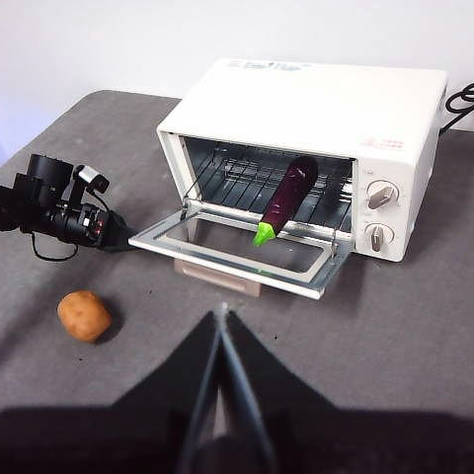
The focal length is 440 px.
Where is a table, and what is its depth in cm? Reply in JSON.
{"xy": [433, 316], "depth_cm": 58.9}
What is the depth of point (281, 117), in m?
0.61
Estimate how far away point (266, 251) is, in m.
0.71
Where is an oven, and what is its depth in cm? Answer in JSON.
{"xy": [333, 109], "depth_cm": 59.7}
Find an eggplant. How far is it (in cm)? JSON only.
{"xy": [288, 196], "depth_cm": 62.4}
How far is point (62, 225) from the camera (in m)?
0.66
